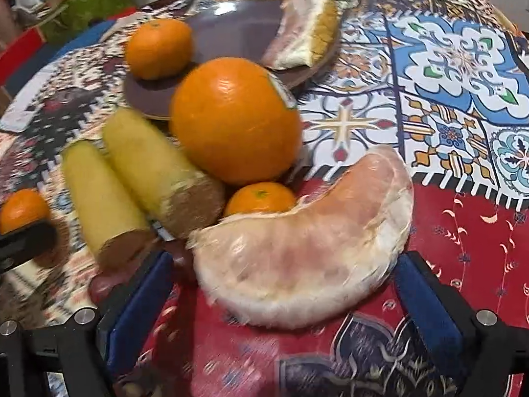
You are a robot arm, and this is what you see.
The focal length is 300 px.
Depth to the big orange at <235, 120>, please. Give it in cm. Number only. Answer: 12.2
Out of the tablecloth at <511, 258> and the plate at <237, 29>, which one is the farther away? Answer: plate
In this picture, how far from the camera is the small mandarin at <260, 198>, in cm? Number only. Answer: 12.8
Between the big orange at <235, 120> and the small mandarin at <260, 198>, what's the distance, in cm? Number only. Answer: 3.4
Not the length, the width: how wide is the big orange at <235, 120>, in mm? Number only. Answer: 50
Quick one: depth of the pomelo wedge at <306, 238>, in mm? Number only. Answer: 109
